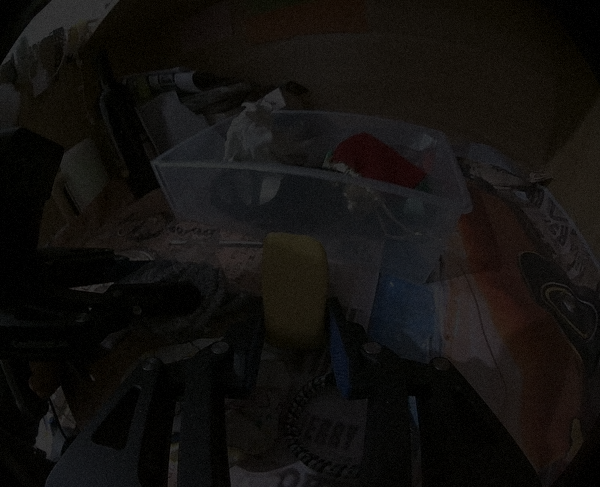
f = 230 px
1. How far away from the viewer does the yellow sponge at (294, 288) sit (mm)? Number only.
108
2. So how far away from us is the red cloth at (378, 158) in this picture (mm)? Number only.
188
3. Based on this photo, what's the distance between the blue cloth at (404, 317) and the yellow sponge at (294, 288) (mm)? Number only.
77
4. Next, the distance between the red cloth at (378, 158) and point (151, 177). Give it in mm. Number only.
334
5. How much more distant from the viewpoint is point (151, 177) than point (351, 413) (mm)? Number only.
222
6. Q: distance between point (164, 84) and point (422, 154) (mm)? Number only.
394
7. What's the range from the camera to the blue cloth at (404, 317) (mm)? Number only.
130
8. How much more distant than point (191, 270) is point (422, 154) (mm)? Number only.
83
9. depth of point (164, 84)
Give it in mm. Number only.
263
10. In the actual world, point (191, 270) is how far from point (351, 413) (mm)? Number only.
122
